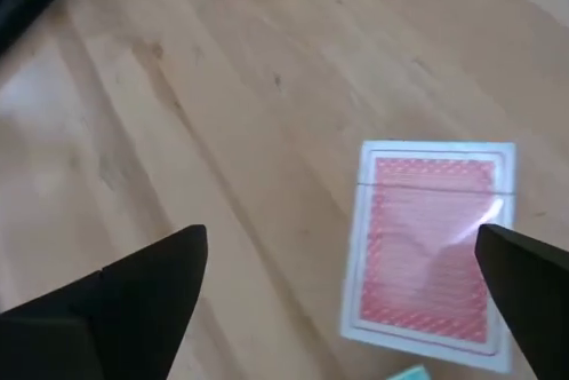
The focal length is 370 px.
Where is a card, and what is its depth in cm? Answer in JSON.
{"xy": [434, 185], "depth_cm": 16.3}
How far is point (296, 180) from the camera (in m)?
0.210
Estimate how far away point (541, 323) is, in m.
0.081
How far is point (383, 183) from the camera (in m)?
0.172
